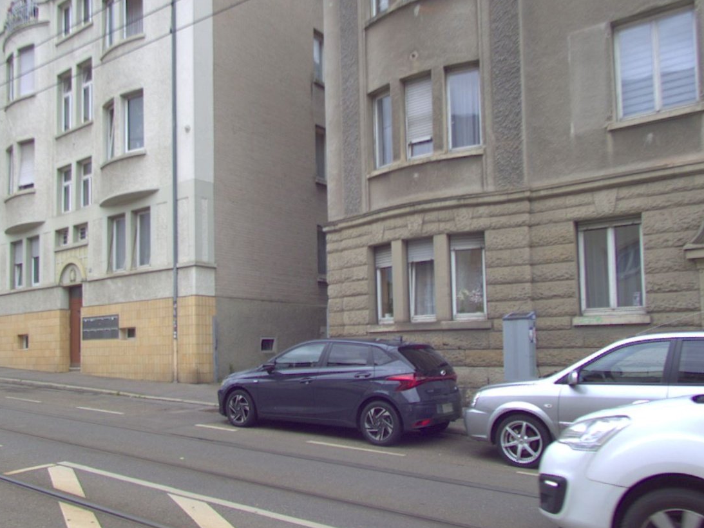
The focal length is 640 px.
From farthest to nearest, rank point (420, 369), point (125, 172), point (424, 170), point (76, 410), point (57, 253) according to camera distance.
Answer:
point (57, 253), point (125, 172), point (424, 170), point (76, 410), point (420, 369)

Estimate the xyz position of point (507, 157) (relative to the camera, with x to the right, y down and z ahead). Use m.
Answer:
(2.81, -1.88, 12.47)

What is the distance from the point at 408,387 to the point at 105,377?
11363 millimetres

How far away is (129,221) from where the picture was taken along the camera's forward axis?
18141 mm

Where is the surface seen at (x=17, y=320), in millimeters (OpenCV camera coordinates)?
(-11746, 1911, 21265)

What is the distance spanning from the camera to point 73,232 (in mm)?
19829

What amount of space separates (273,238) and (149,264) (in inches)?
152

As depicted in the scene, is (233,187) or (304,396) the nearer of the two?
(304,396)

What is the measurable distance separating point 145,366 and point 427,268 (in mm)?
8585

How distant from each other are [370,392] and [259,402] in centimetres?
200

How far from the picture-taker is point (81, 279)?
19.6 m

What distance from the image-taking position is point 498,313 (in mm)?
12193

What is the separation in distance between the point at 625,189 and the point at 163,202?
11.4 metres

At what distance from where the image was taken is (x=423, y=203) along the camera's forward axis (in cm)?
1282

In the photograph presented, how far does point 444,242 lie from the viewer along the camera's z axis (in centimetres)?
1265

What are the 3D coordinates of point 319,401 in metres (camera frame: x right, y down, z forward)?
(-0.48, 1.95, 9.29)

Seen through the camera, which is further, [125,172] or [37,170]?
[37,170]

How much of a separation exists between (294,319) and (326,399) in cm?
1074

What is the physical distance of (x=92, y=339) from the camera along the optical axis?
736 inches

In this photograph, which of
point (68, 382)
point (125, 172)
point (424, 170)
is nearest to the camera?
point (424, 170)

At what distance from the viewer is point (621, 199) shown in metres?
11.5

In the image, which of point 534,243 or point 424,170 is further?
point 424,170

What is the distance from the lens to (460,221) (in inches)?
494
